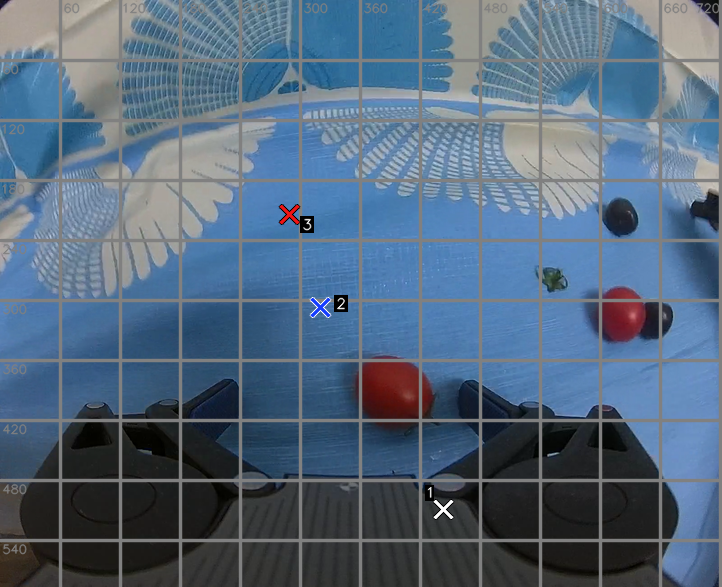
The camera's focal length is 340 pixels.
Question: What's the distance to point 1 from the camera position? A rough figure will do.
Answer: About 5 centimeters

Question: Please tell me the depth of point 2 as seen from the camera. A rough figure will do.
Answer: About 17 centimeters

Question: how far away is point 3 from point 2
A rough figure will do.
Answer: About 6 centimeters

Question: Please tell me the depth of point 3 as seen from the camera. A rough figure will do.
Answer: About 19 centimeters

